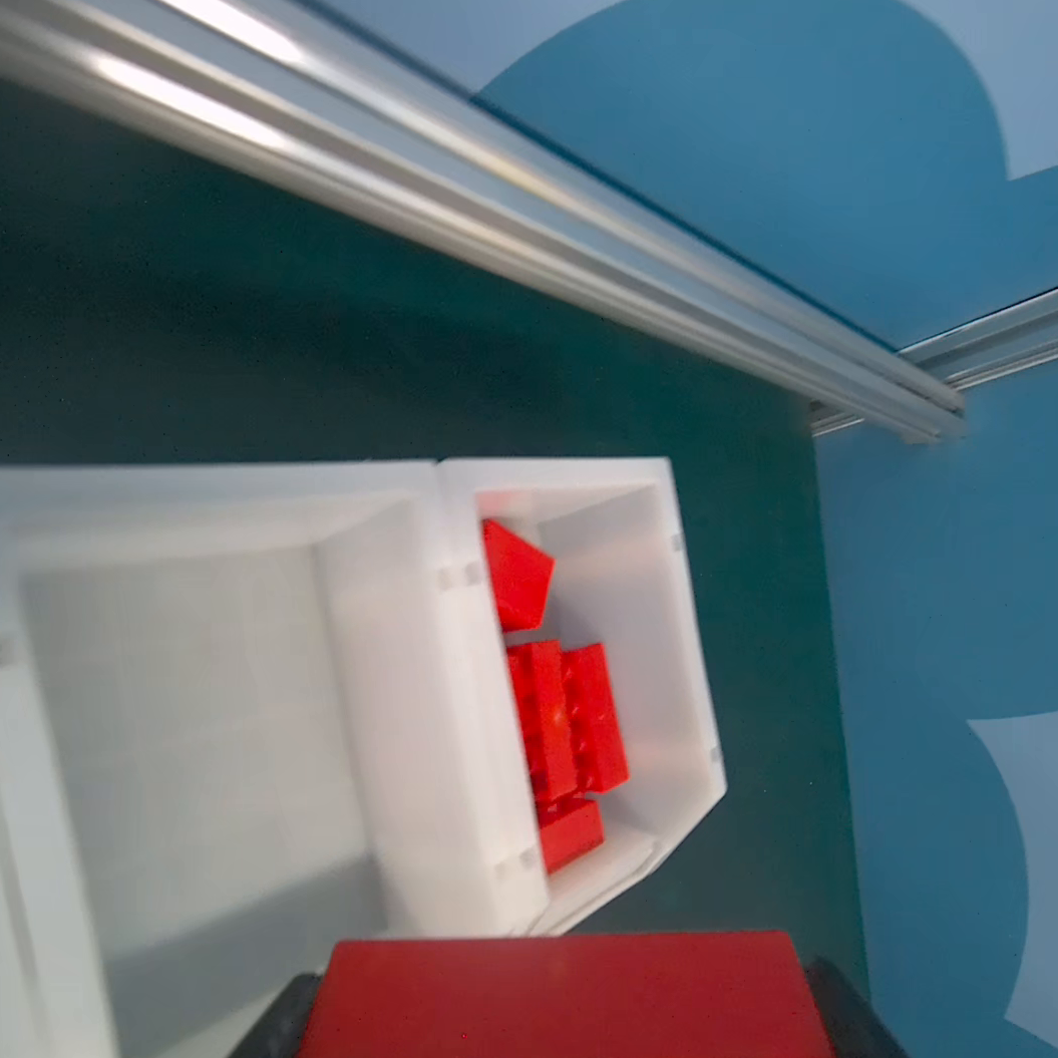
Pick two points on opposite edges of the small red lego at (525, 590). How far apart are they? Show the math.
Real size ≈ 3.8 cm
Edges: (515, 534), (532, 628)
Size in the image = √((532 − 515)² + (628 − 534)²) = 96 px
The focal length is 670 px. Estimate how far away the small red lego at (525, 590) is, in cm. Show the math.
Distance from the camera = focal length × real size ÷ size in the image = 670 × 3.8 ÷ 96 = 26.5 cm
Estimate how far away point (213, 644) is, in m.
0.225
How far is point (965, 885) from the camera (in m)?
0.537
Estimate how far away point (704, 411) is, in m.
0.433
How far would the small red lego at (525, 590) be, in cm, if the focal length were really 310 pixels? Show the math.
Distance from the camera = focal length × real size ÷ size in the image = 310 × 3.8 ÷ 96 = 12.3 cm
